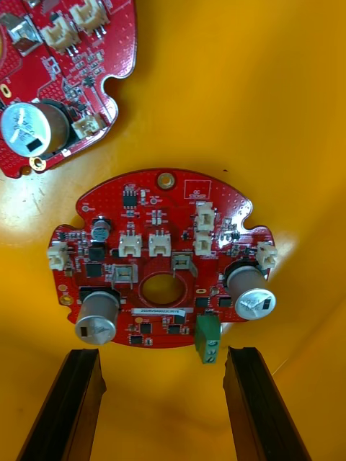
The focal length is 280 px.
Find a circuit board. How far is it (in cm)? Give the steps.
Pixel: (125, 234)
Opposite edges: (55, 284), (270, 232)
Apparent size = √((270 - 55)² + (284 - 232)²) = 221 px
True size ≈ 9.2 cm
Distance = focal length · true size / apparent size = 280 · 9.2 / 221 = 11.7 cm
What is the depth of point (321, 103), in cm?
10.9
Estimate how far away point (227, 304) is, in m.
0.13
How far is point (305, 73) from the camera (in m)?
0.11
